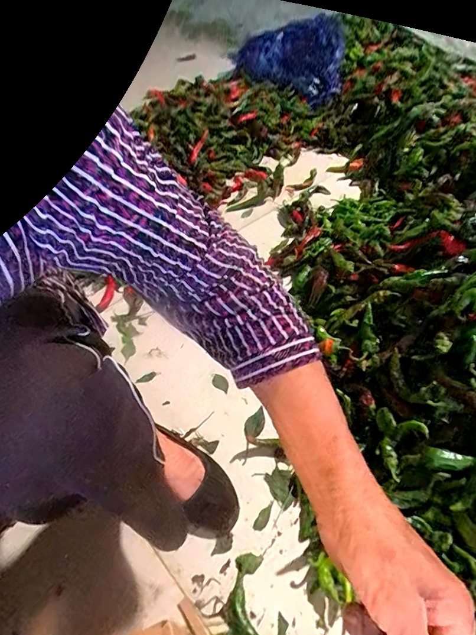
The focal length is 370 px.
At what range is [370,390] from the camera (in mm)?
588

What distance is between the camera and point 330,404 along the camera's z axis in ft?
0.886

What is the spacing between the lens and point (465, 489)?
47.4cm

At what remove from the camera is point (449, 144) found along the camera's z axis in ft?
2.779

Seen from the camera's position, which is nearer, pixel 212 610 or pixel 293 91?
pixel 212 610

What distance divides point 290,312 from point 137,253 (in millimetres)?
126

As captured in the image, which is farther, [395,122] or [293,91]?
[293,91]

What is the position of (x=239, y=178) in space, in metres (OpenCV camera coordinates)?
(0.005, -0.451, 1.217)

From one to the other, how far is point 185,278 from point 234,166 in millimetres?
1078

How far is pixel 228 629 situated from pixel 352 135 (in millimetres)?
1322

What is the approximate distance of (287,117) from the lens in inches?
54.77

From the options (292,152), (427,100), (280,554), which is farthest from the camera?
(292,152)

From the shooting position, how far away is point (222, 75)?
172.6 cm

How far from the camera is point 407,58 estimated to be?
1104 millimetres

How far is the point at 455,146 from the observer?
2.717 feet

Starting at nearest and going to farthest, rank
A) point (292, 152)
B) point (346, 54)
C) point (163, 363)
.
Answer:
point (163, 363), point (292, 152), point (346, 54)

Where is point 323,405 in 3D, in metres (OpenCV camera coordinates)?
(0.062, 0.063, 0.270)

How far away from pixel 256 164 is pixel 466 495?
3.685 feet

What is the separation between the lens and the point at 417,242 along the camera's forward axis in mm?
693

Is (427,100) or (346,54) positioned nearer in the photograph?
(427,100)

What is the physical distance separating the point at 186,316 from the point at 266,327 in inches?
2.91

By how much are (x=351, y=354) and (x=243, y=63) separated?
1636mm

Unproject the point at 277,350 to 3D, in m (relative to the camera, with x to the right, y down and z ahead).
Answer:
(0.031, 0.025, 0.288)
